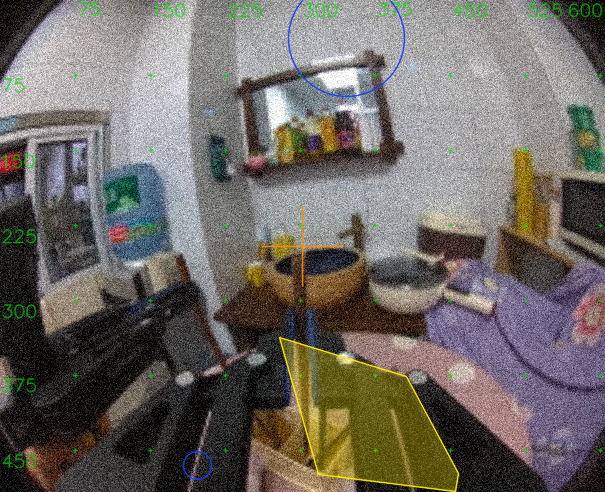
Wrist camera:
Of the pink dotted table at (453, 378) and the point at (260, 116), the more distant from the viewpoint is the point at (260, 116).
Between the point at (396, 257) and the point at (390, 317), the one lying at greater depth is the point at (396, 257).
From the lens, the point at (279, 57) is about 0.919 metres away.
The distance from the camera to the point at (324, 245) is 1.159 metres.
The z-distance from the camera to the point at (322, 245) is 1.162 metres.
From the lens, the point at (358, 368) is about 0.071 metres away.
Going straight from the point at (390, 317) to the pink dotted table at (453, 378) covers 0.331 metres.
